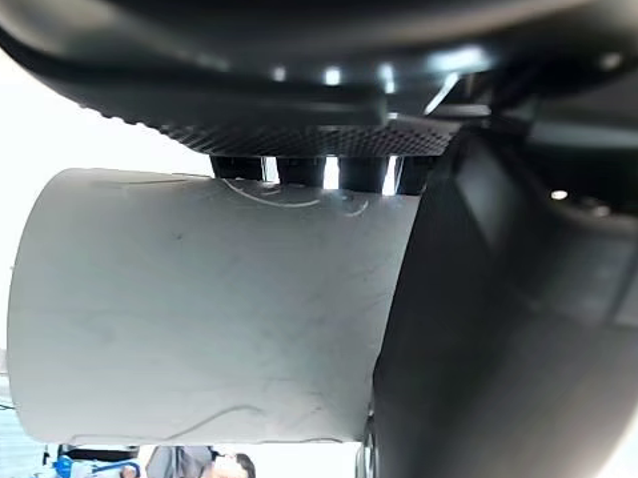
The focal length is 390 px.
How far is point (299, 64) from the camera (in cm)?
4.4
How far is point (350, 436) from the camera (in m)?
0.085
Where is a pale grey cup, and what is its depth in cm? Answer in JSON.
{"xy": [208, 309], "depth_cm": 8.1}
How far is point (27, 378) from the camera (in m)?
0.081
